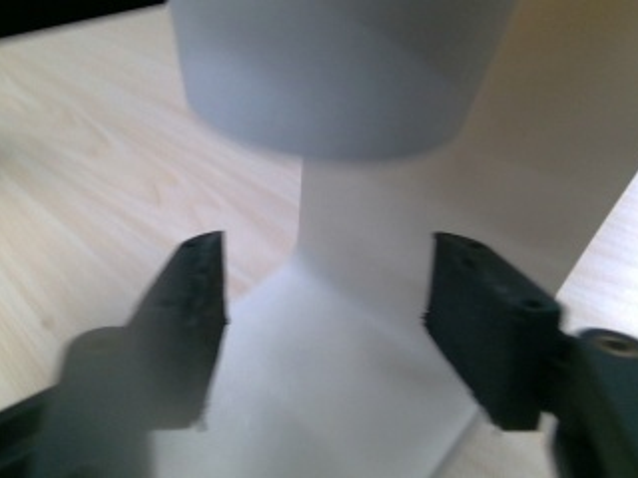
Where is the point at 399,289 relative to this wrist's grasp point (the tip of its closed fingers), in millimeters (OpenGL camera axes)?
(31, -12, -63)

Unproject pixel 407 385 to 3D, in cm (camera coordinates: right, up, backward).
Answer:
(3.3, -5.5, -16.6)

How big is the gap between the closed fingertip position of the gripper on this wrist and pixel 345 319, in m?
0.08

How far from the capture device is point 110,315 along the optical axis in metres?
0.19

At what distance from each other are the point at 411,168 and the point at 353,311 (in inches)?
2.79

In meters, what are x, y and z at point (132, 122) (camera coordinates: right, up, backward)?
(-0.148, 0.092, -0.332)

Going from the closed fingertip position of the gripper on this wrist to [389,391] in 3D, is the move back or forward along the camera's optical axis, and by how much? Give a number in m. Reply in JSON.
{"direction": "forward", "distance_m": 0.051}

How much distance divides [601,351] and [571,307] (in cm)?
17.4

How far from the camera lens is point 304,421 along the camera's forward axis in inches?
5.99

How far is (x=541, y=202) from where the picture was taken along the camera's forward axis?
0.13 m

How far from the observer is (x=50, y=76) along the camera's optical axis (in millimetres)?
393

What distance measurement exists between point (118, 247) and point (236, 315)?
0.09 meters

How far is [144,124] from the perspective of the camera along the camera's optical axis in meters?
0.33

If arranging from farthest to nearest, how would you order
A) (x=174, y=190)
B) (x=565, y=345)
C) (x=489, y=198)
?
(x=174, y=190) > (x=489, y=198) > (x=565, y=345)

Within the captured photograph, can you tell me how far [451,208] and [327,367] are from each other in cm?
7.7

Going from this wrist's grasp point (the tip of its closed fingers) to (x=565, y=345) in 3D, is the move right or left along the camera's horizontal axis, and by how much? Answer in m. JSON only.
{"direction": "right", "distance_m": 0.039}

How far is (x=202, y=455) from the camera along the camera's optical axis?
0.460 ft

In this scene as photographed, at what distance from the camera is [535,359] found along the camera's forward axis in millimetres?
75

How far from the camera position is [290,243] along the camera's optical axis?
23.8 cm

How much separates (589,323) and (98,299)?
0.762 feet

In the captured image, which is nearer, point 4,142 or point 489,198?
point 489,198

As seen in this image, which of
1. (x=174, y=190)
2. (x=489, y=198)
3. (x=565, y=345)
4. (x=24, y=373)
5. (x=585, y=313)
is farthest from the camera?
(x=174, y=190)

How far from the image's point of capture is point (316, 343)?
0.18m

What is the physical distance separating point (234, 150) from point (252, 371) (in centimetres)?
18.9

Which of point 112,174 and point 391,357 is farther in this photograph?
point 112,174

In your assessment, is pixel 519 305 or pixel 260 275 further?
pixel 260 275

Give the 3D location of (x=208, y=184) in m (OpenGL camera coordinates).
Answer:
(-0.072, 0.035, -0.275)
